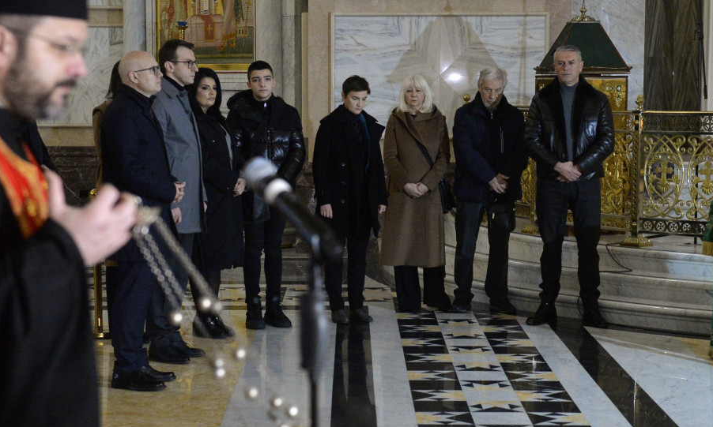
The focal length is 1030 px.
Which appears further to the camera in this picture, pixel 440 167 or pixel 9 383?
pixel 440 167

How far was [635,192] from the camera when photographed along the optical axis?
748 centimetres

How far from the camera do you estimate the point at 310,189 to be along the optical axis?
32.1ft

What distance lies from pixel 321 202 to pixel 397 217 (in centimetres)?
62

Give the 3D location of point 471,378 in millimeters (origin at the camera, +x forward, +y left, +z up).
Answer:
(5419, -607, -872)

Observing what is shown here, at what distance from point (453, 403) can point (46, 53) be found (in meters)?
3.55

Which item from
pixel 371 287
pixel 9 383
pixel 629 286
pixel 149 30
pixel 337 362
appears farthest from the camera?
pixel 149 30

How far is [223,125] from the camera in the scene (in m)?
6.27

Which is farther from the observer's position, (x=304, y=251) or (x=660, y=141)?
(x=304, y=251)

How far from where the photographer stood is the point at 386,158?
7047 mm

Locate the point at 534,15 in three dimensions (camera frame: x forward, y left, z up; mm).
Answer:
(9748, -1688, 1879)

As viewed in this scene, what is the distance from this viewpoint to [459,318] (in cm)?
701

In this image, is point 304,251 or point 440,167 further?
point 304,251

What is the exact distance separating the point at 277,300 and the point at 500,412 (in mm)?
2275

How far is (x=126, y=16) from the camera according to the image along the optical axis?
1052 cm

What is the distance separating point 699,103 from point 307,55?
5815 mm

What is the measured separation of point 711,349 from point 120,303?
3.28 metres

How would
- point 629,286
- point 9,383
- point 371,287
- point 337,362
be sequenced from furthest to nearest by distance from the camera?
point 371,287 → point 629,286 → point 337,362 → point 9,383

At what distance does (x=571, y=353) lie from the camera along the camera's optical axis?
600 centimetres

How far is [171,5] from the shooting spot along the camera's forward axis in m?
10.6

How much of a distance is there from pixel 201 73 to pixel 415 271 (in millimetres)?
2186

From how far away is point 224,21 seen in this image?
10.5 metres

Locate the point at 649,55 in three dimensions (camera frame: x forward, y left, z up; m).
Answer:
(13.46, -3.83, 2.07)
